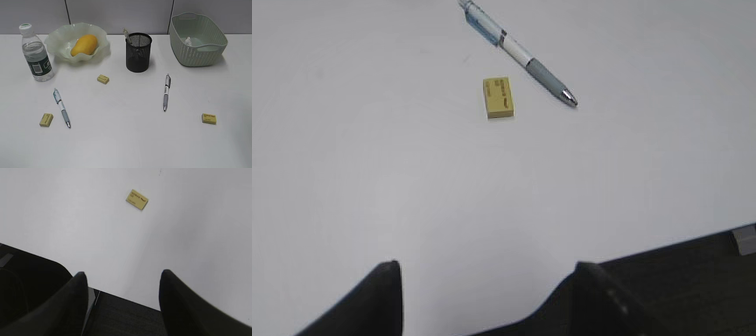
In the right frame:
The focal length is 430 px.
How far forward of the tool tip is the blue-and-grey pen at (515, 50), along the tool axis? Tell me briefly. Approx. 11.4 inches.
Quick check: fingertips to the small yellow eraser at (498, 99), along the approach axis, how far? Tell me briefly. Around 9.9 inches forward.
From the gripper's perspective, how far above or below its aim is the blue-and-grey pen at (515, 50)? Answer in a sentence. Go 1.6 inches up.
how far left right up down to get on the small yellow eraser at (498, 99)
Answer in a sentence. Translate 0.6 inches right and 0.2 inches up.
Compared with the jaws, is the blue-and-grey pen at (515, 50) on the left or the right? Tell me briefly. Right, as far as I can tell.
